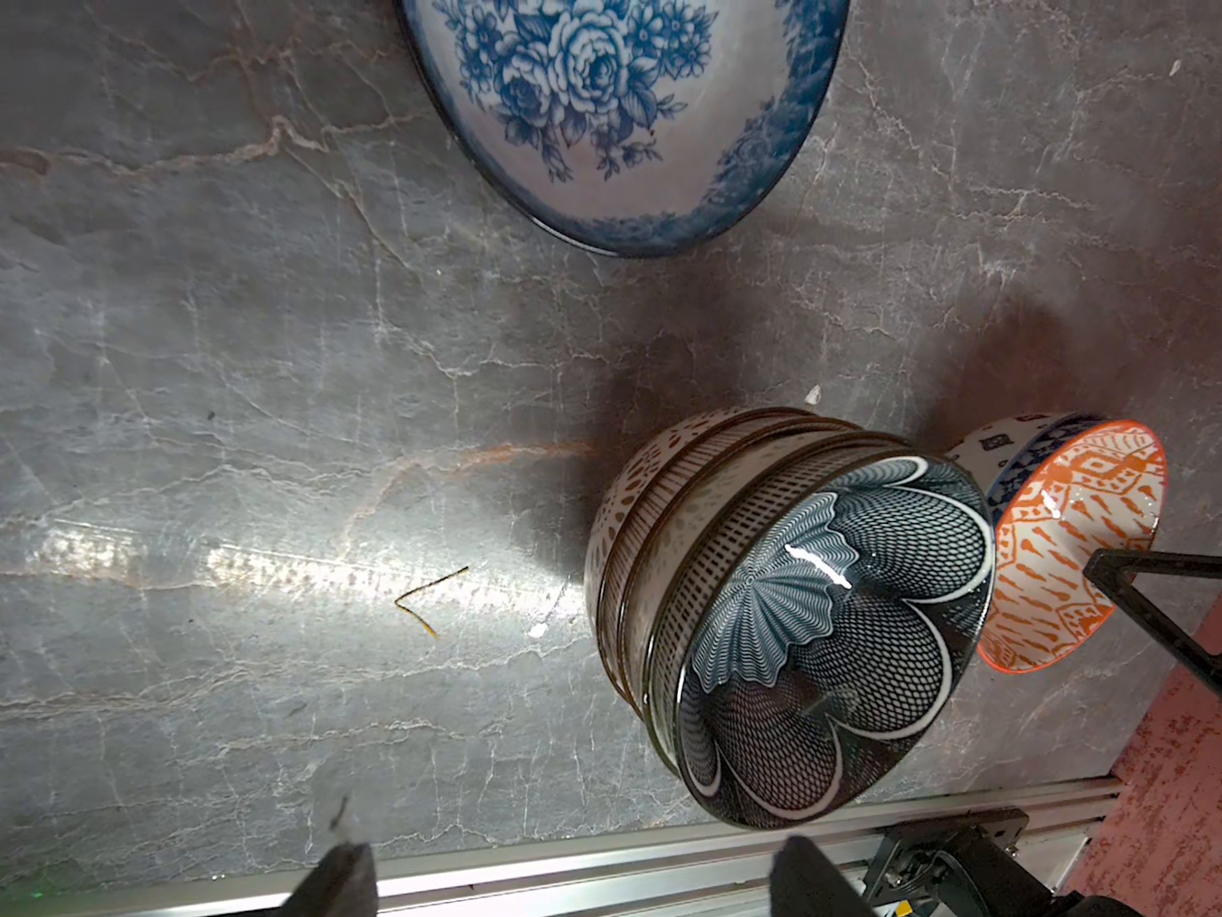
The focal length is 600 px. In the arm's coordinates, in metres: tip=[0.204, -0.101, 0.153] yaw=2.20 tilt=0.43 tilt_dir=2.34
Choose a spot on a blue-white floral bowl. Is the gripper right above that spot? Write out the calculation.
Blue-white floral bowl: at (627, 113)
Spot straight below the gripper: (404, 525)
Gap right in the image ≈ 0.078 m
Gap up in the image ≈ 0.120 m
Image right, in the arm's axes = (cos(yaw), sin(yaw)) = (cos(2.20), sin(2.20)) = (-0.589, 0.808)
Image up, in the arm's axes = (-sin(yaw), cos(yaw)) = (-0.808, -0.589)
Move = gap right × image right + gap up × image up = 0.078 × (-0.589, 0.808) + 0.120 × (-0.808, -0.589) = (-0.143, -0.008) m
Target = tip + move = (0.204, -0.101) + (-0.143, -0.008) = (0.061, -0.109) m
Length of the move = √((-0.143)² + (-0.008)²) = 0.143 m
Lined up (within 0.02 m)? 0.143 ≥ 0.02, so no
